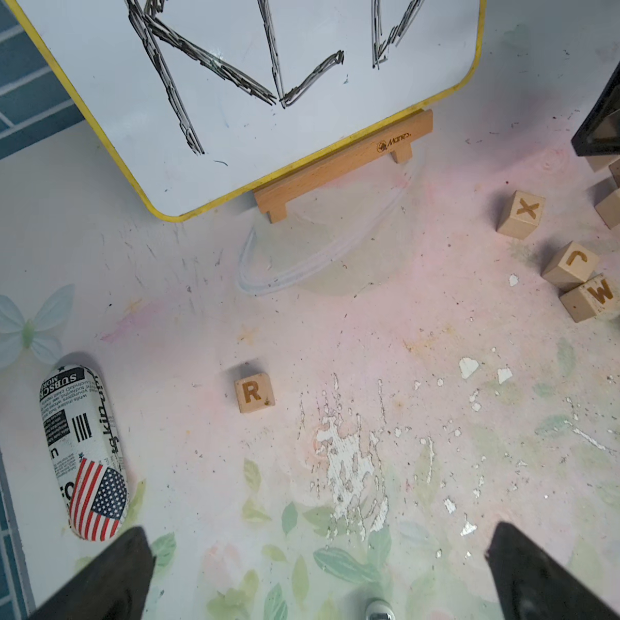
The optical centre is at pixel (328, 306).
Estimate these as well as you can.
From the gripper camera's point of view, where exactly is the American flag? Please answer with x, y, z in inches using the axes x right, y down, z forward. (-8.0, 5.9, 12.6)
